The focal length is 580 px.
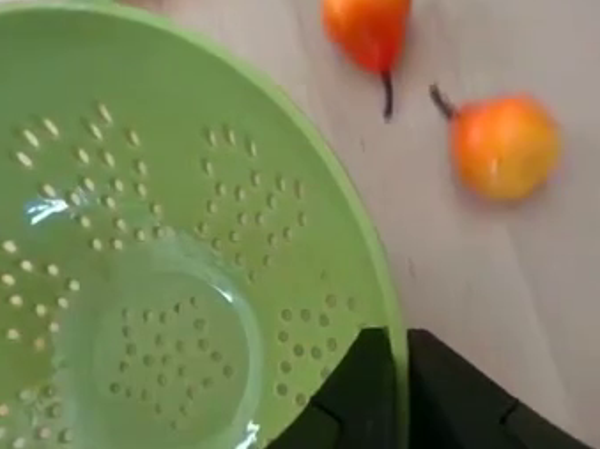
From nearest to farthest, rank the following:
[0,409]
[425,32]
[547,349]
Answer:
1. [0,409]
2. [547,349]
3. [425,32]

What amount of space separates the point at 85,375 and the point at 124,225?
43 millimetres

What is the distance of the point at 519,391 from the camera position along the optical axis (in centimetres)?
17.4

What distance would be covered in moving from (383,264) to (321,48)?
142 mm

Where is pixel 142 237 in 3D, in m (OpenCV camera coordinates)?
(-0.042, 0.004, 0.159)

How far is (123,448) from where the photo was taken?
0.507 ft

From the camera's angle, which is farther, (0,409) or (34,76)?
(0,409)

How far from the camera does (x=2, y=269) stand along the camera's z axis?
6.11 inches

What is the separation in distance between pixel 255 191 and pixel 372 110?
0.086 metres

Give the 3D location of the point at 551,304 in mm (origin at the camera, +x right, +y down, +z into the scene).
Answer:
(80, 26, 177)

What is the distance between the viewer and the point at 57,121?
5.52 inches

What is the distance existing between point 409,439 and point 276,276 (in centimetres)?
6.3

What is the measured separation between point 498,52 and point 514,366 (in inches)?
4.24

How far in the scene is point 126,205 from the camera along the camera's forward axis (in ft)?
0.507

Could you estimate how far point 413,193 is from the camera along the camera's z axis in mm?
197

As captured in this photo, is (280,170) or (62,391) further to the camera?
(62,391)

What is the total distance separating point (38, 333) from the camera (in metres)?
0.159

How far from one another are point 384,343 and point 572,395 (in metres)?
0.108

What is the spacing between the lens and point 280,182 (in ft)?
0.427

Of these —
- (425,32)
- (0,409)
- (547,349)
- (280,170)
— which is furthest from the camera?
(425,32)

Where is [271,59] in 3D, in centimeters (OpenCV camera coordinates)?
(-1.0, -6.2, 22.3)

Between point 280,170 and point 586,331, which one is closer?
point 280,170

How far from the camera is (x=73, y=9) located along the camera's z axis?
11.9 centimetres
